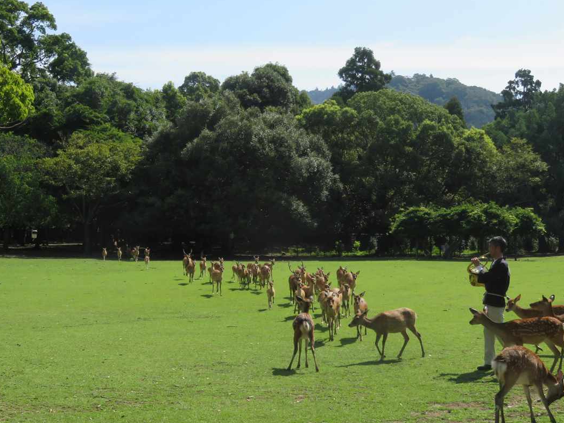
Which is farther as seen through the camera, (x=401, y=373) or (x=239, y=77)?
(x=239, y=77)

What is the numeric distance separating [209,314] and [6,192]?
34.9 metres

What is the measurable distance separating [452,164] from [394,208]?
5.59 metres

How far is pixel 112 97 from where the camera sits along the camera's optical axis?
2468 inches

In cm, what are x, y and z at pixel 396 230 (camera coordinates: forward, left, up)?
(4777, -796, -129)

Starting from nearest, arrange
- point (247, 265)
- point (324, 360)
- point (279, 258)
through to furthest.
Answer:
point (324, 360), point (247, 265), point (279, 258)

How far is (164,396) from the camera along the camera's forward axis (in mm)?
9775

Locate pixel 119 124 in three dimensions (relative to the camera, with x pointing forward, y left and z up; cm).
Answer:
(6139, 1458, 779)

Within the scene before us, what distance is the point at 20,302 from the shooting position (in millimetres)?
21236

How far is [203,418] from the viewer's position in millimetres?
8626

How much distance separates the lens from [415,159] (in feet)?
173

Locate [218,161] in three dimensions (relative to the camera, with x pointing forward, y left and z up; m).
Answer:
(47.74, 4.44, 3.47)

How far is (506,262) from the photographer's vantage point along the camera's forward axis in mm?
10998

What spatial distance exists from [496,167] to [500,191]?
2.01m

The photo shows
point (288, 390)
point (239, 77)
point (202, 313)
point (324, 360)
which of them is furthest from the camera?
point (239, 77)

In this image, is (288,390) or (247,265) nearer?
(288,390)

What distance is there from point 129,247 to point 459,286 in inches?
1343

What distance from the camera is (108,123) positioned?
192 feet

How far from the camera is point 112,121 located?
61.3 metres

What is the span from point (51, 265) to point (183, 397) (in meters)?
29.7

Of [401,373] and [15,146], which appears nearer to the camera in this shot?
[401,373]

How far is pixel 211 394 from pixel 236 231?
38626 millimetres

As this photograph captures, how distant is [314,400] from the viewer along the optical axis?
31.0 ft
